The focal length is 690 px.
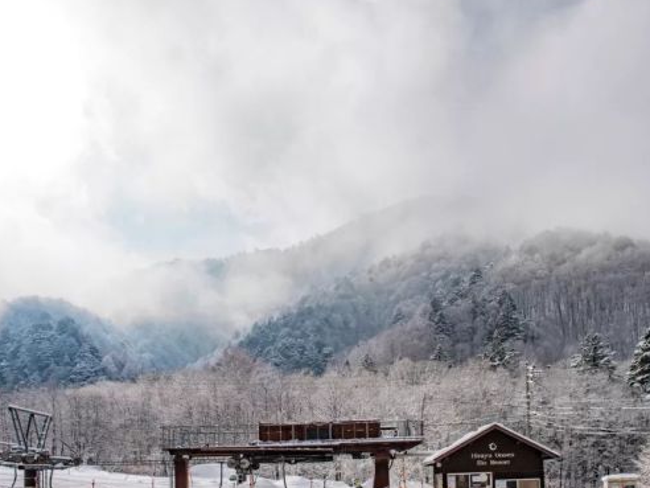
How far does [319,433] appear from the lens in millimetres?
40235

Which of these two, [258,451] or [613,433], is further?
[613,433]

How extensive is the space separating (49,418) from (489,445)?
981 inches

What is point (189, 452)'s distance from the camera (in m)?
38.6

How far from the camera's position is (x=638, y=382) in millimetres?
78317

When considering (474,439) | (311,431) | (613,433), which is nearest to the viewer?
(474,439)

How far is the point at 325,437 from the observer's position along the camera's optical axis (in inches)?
1576

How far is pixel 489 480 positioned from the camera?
3375 cm

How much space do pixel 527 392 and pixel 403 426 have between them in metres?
20.1

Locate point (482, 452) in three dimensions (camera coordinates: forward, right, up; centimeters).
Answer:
(3405, 786, -1039)

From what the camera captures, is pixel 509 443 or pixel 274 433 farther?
pixel 274 433

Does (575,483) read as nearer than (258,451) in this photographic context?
No

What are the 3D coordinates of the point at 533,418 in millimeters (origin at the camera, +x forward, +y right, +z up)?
(78204, 23793, -19949)

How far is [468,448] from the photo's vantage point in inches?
1340

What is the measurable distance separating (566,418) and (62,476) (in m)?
53.5

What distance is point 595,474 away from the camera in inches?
3003

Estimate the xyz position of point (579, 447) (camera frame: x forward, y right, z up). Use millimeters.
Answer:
(76148, 28389, -22718)

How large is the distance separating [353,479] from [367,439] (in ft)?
135

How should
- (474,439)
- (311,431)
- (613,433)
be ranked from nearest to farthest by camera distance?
(474,439), (311,431), (613,433)

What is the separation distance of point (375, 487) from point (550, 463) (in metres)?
47.0

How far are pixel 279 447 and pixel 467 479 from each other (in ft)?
34.7

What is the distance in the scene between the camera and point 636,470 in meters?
71.8

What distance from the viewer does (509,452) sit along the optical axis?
112ft
